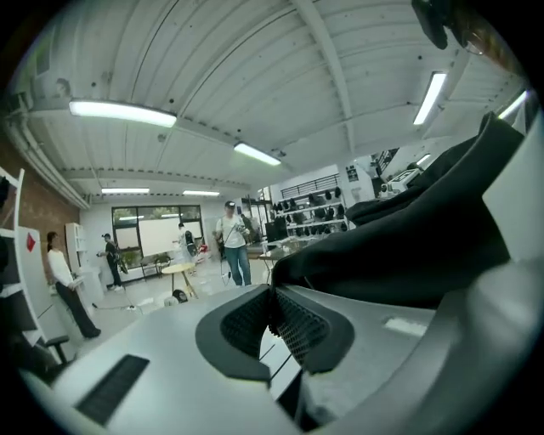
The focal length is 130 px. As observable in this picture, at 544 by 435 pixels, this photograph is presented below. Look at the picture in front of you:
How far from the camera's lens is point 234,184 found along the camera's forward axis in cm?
440.9

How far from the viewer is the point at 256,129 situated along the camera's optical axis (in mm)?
2017

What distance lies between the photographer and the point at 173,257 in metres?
3.881

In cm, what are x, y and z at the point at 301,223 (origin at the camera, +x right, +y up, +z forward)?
(89.9, -13.3, 375.0)

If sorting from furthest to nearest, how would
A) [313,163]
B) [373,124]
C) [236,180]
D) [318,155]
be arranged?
[236,180]
[313,163]
[318,155]
[373,124]

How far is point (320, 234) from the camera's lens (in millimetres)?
3406

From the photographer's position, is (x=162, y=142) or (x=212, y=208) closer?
(x=162, y=142)

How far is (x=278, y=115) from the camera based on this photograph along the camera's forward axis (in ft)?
5.788

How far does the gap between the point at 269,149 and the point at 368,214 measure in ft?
9.865

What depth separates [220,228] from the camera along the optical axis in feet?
7.405

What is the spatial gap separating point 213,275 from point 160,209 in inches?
118.81

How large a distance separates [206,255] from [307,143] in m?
5.126

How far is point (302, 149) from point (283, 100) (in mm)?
1596

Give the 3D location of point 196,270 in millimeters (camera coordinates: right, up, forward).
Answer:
(-2477, -1745, 3797)

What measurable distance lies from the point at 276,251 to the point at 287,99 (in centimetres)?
253.1

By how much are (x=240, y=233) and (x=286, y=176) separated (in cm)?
285.2

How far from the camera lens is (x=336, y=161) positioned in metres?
3.275

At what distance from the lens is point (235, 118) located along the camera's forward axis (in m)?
1.661

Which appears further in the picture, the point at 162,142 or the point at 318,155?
the point at 318,155

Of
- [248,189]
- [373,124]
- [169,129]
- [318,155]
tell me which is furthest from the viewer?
[248,189]

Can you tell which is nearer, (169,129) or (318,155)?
(169,129)

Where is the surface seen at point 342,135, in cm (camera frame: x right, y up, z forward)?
(162.5, 188.0, 239.3)

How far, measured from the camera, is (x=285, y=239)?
3.339m
